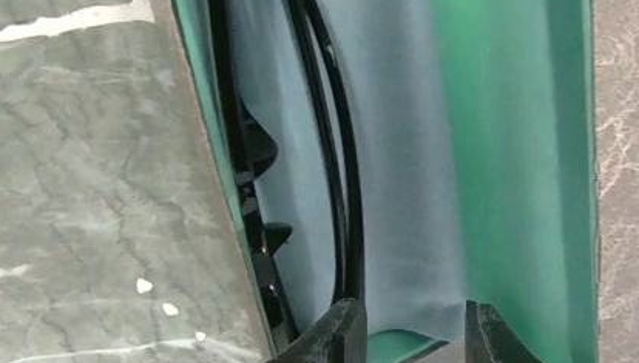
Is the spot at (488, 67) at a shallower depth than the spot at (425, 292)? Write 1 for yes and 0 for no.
1

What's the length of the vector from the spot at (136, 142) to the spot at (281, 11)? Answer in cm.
4.9 centimeters

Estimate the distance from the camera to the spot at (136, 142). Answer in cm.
18.0 centimeters

